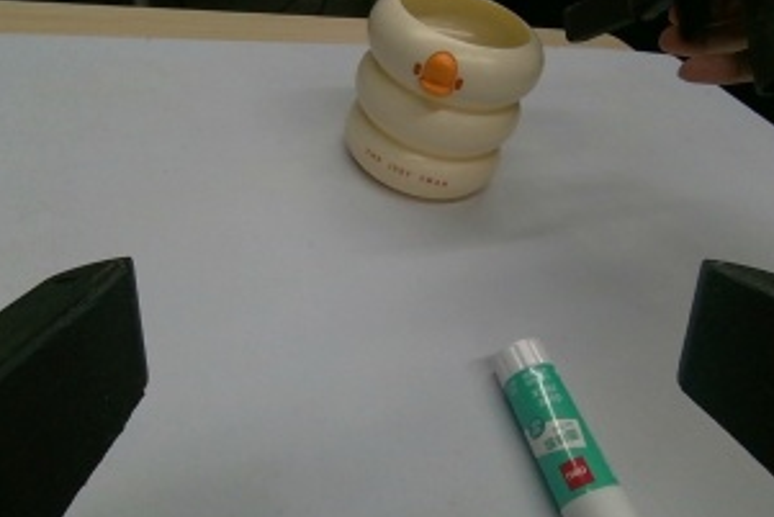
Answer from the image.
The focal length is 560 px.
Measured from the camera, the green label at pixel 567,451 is 22.2 cm away.
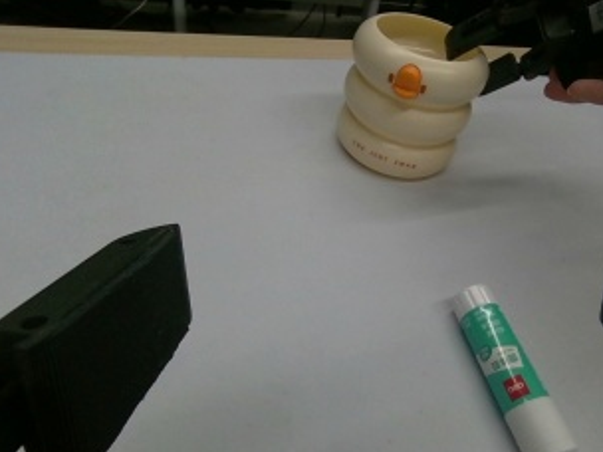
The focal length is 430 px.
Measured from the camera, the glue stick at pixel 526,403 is 21.2 cm away.
